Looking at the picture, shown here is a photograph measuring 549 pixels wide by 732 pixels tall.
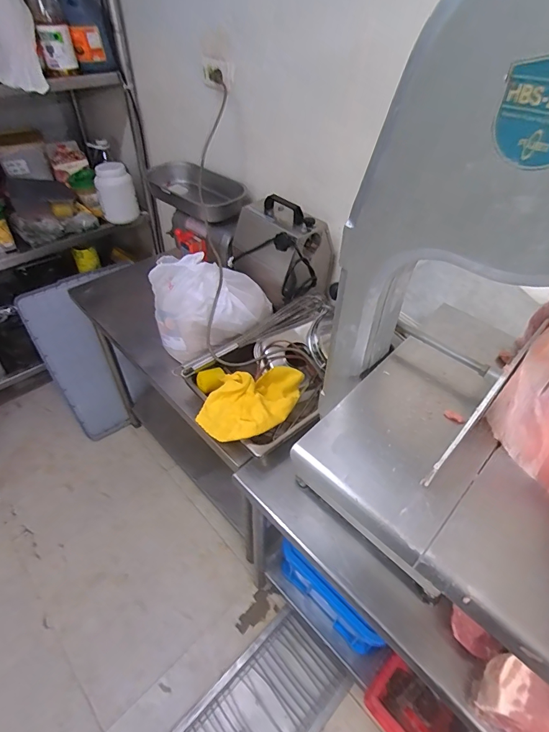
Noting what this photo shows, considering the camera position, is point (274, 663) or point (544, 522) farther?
point (274, 663)

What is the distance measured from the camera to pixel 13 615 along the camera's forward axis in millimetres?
1441

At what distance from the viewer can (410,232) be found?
0.409 m

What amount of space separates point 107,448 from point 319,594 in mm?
1314

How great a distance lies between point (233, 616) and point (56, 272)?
1.826 metres

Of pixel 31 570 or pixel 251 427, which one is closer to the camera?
pixel 251 427

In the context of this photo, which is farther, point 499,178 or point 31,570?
point 31,570

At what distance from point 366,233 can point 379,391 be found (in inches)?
8.92

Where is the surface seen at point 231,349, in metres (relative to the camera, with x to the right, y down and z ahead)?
(-0.114, -0.044, 1.044)

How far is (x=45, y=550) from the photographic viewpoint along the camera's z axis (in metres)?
1.659

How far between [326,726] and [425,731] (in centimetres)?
32.6

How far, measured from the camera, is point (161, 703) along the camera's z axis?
128.7cm

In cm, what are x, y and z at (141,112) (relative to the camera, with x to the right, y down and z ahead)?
(-58.1, -110.8, 171.3)

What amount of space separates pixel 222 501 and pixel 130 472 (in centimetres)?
53.4

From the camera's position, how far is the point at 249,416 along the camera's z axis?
34.88 inches

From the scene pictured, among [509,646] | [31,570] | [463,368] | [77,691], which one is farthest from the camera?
[31,570]

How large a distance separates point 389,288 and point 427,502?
263mm

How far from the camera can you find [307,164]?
123.8 cm

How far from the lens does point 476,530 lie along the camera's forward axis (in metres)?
0.432

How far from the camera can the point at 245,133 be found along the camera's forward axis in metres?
1.210

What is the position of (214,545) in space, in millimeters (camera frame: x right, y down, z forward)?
(-251, 754, 1640)

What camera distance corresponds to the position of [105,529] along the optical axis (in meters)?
1.722

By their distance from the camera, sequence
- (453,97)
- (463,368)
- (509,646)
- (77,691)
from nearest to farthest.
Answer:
1. (453,97)
2. (509,646)
3. (463,368)
4. (77,691)
